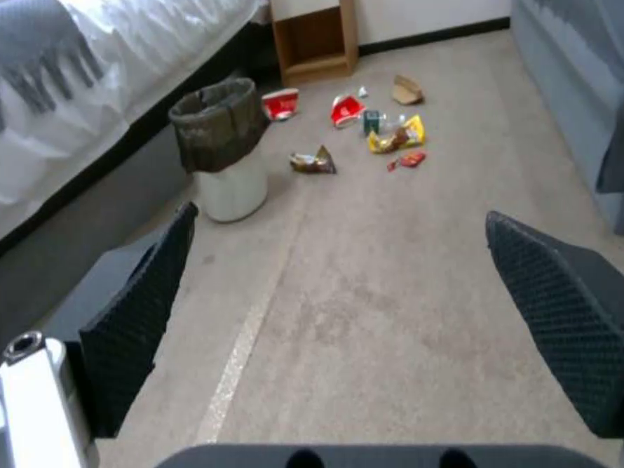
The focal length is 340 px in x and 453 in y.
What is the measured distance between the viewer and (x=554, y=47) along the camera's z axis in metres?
0.937

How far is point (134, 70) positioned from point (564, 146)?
3.975 ft

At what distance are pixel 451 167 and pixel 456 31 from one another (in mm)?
1195

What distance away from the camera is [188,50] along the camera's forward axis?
122.1cm

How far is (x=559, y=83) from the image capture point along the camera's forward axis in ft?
2.996

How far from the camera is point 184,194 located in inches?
48.52

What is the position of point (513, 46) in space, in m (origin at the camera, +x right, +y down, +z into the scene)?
(0.938, -0.654, 1.569)

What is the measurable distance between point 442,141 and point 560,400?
0.730 metres

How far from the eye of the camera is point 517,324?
566mm

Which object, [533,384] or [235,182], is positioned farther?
[235,182]

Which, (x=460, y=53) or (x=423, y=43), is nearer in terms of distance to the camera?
(x=460, y=53)

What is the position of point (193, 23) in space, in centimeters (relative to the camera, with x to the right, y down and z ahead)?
(-42.8, -56.9, 123.4)

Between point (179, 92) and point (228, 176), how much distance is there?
0.461 meters

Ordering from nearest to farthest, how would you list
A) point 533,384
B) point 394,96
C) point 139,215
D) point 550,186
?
point 533,384, point 550,186, point 139,215, point 394,96

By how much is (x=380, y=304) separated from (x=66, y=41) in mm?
871

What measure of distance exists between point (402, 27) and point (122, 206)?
5.253 feet

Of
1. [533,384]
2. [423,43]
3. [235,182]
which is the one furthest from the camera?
[423,43]

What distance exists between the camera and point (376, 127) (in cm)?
120.8

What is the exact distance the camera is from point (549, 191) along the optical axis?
78.7 centimetres

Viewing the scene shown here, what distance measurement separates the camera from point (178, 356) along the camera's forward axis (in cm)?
69.1

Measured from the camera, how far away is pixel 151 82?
107.0 centimetres

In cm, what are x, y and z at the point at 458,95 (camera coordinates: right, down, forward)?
(56.8, -40.3, 131.4)

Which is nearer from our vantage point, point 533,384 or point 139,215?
point 533,384
